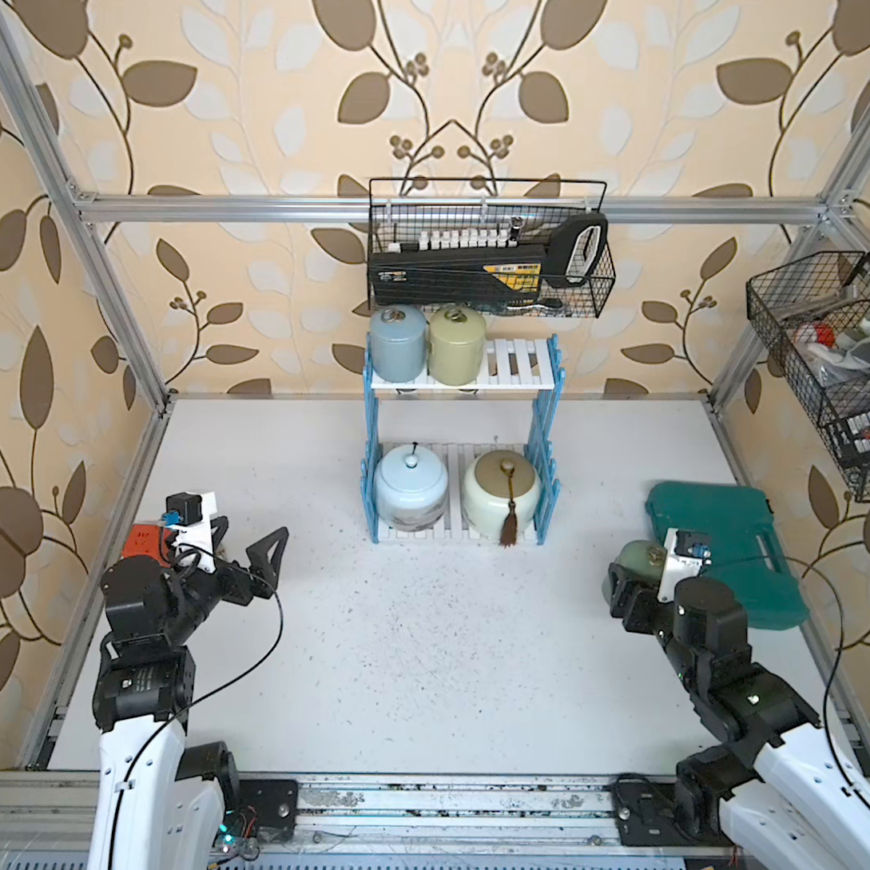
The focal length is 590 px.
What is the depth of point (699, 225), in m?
0.970
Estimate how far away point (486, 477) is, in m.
0.953
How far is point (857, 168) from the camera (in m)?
0.867
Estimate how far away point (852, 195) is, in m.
0.894
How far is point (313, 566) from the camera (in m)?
0.992
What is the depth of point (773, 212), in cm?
93.5
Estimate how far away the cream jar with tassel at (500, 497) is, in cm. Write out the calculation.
Actual span: about 16.1 cm
Endpoints: (500, 448), (500, 546)
Span in the image = 546 - 448 = 98 px
Depth = focal length * actual span / span in the image = 590 * 16.1 / 98 = 96.9 cm
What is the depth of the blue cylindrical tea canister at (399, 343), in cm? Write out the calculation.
Actual span: about 11.9 cm
Endpoints: (399, 303), (399, 383)
Span in the image = 383 - 303 = 80 px
Depth = focal length * actual span / span in the image = 590 * 11.9 / 80 = 87.8 cm
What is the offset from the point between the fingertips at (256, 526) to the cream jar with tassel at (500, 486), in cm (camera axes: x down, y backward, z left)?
-4.3, -17.3, -34.6
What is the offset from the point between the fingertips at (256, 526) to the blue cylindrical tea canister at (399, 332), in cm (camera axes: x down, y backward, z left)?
-26.1, -4.8, -18.5
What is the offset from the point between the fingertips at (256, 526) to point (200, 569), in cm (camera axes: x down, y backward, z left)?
3.7, 9.7, 3.8
